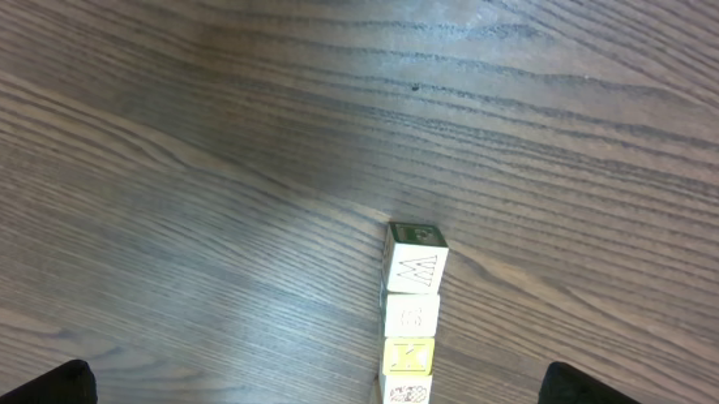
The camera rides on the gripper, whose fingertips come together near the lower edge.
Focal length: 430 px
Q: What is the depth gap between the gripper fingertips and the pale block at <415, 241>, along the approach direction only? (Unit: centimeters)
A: 13.7
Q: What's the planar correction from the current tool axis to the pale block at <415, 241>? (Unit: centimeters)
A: right by 5.8, down by 3.4
